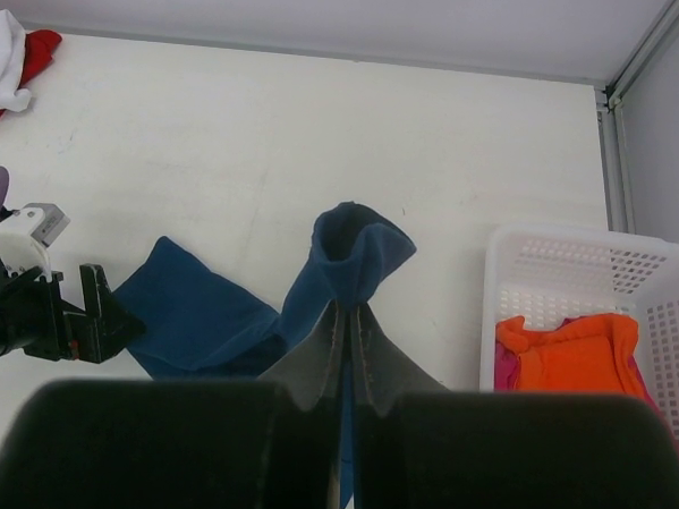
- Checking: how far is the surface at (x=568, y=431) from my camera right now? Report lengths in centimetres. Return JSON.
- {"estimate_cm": 3.1}
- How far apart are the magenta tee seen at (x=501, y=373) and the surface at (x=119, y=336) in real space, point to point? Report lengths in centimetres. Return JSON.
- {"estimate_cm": 40.3}
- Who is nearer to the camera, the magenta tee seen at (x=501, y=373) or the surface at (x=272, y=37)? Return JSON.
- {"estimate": "magenta tee seen at (x=501, y=373)"}
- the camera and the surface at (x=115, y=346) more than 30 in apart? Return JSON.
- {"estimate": false}
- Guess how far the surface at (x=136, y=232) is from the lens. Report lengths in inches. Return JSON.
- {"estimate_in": 25.2}
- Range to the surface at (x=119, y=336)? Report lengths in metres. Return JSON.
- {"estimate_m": 0.473}
